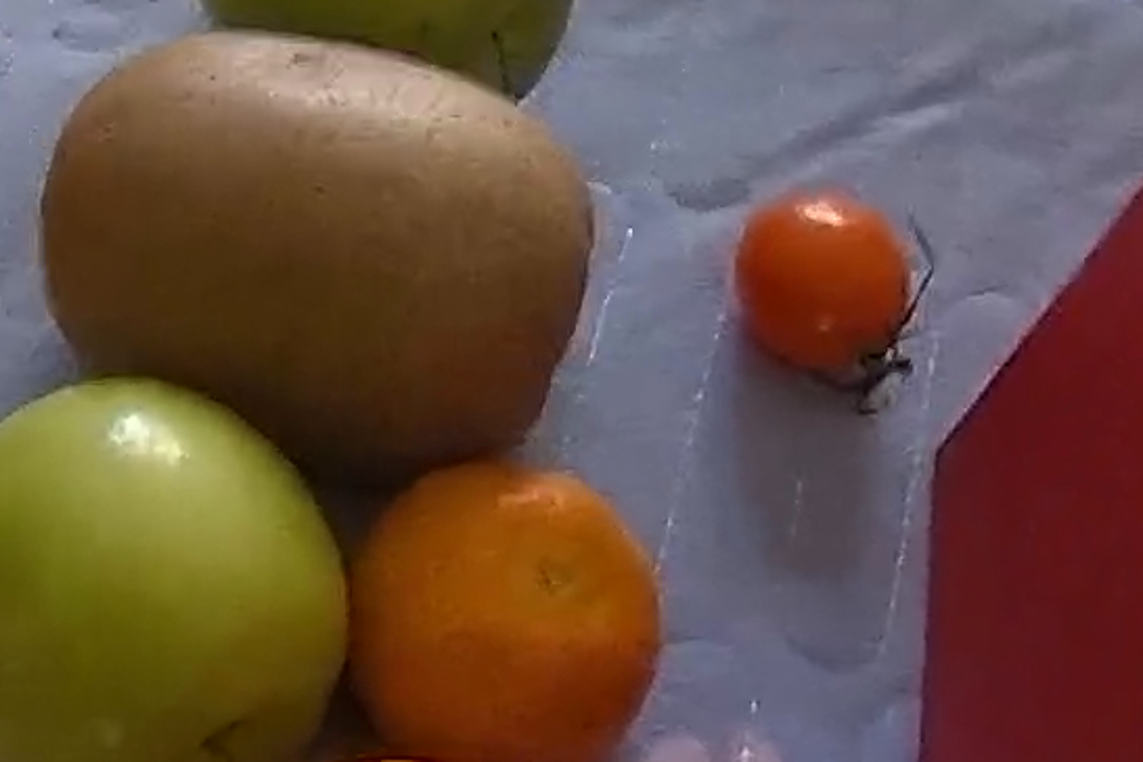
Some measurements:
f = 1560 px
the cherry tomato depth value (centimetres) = 20
